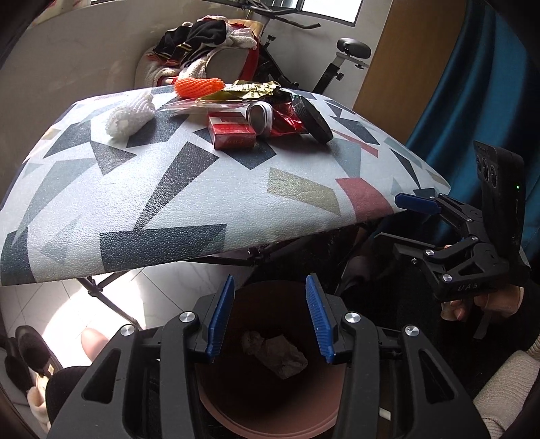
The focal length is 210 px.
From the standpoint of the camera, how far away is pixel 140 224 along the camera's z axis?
6.31 inches

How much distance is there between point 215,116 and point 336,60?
3.539 ft

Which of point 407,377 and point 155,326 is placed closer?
point 407,377

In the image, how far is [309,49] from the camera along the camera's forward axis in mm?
1056

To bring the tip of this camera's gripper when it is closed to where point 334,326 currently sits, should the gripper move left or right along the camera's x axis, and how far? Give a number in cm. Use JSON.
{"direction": "right", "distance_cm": 2.6}

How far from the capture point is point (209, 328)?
2.83 inches

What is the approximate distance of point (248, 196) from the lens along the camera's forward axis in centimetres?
21.0

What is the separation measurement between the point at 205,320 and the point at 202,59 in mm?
1004

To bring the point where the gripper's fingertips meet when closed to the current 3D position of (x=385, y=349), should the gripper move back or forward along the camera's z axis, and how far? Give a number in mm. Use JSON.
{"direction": "back", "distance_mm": 71}

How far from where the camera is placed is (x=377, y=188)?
0.923 feet

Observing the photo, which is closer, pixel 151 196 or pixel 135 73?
pixel 151 196

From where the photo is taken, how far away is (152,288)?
0.58 meters

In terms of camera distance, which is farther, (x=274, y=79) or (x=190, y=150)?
(x=274, y=79)

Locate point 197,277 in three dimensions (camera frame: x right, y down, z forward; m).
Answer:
(-0.237, 0.175, 0.651)

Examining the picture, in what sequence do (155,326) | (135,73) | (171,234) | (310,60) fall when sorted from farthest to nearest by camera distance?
(310,60), (135,73), (155,326), (171,234)

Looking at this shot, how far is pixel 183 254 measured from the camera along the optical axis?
0.16 m

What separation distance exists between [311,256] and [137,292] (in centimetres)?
65.2

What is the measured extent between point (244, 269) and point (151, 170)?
1.804 feet

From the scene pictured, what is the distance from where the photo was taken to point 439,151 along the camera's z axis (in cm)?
50.1

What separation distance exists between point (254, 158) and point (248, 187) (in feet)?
0.20

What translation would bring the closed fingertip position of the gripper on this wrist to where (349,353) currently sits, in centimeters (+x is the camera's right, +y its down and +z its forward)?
(2.9, 1.1, -7.1)

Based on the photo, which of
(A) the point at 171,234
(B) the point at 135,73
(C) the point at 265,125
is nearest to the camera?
(A) the point at 171,234

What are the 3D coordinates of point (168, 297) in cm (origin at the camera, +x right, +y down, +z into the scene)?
(-32.0, 23.0, 58.3)

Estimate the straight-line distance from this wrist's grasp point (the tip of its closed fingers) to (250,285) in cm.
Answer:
19.5

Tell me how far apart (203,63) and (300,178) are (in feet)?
2.73

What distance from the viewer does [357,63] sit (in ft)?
2.70

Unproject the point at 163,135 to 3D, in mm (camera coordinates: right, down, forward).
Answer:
(-158, -135, 263)
